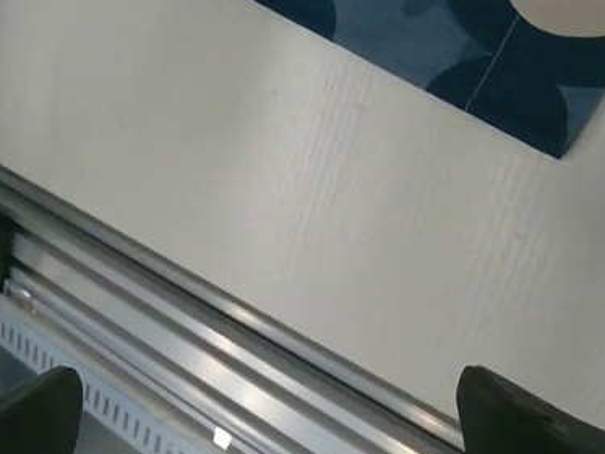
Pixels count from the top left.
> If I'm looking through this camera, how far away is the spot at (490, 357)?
312 mm.
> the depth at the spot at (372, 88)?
323 mm.
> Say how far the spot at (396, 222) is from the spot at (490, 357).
82 mm.
